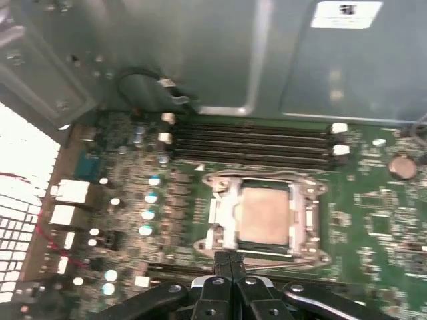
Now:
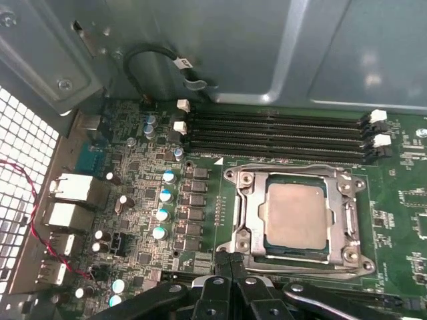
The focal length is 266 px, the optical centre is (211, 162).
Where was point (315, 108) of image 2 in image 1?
[287, 119]
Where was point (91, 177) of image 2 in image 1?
[88, 183]
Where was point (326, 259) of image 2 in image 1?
[289, 253]
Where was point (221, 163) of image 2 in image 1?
[201, 169]
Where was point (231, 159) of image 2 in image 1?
[210, 165]
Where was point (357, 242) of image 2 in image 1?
[316, 238]
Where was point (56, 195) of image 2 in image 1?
[56, 198]
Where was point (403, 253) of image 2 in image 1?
[355, 247]
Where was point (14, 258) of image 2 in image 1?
[25, 252]
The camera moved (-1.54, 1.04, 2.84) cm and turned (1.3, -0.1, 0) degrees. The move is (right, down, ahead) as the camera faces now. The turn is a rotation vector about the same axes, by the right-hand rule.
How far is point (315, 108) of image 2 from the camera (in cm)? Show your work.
Same point in image 1: (287, 119)
Lens distortion: small
Corrected for the turn = (287, 119) rotated by (-1.3, 0.1, 0) degrees = (287, 125)
Disparity in x = 287 − 315 = -28 px
Pixels from centre = 287 − 211 = 76 px
Depth = (focal length × move right − pixels from centre × move ahead) / disparity = (266 × (-1.54) − 76 × 2.84) / (-28) = (-409.64 − 215.84) / (-28) = -625.48 / (-28) = 22.3 cm
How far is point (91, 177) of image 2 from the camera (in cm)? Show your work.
Same point in image 1: (88, 183)
Lens distortion: small
Corrected for the turn = (88, 183) rotated by (-1.3, 0.1, 0) degrees = (88, 189)
Disparity in y = 189 − 177 = 12 px
Pixels from centre = 189 − 162 = 27 px
Depth = (focal length × move down − pixels from centre × move ahead) / disparity = (266 × 1.04 − 27 × 2.84) / 12 = (276.64 − 76.68) / 12 = 199.96 / 12 = 16.7 cm
